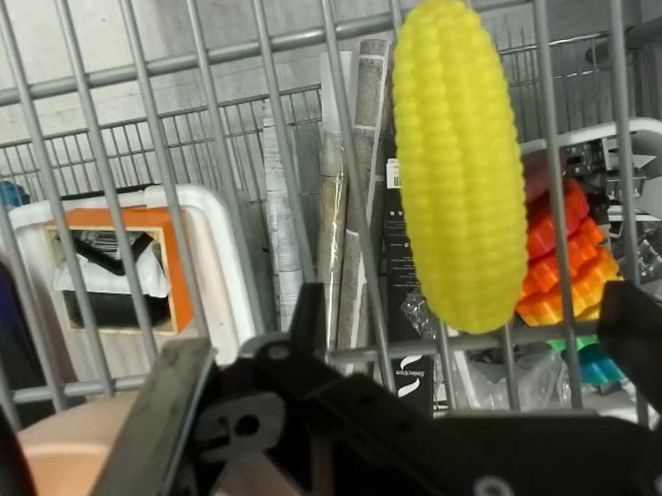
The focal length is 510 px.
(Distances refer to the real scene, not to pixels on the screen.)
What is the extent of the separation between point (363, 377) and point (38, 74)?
1.047 meters

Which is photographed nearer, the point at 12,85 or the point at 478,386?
the point at 478,386

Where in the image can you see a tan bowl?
(64,468)

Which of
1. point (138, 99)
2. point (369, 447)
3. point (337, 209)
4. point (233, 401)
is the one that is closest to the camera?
point (369, 447)

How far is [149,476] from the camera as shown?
3.14 inches

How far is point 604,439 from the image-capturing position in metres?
0.086

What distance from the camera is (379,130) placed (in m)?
0.681

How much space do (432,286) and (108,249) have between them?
0.499 metres

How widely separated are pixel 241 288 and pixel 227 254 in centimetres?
4.4

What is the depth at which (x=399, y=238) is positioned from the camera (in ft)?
2.060

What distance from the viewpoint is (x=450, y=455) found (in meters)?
0.072

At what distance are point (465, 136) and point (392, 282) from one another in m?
0.515

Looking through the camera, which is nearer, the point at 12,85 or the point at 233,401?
the point at 233,401

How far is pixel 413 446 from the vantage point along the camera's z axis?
0.076 m

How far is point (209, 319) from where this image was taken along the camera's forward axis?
63.9 centimetres

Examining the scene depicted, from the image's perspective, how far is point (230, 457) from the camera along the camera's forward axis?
11.2 centimetres

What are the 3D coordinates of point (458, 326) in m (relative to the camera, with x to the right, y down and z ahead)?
(0.036, 0.022, 0.140)

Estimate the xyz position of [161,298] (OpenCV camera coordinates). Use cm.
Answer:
(-18.7, 5.6, 58.1)
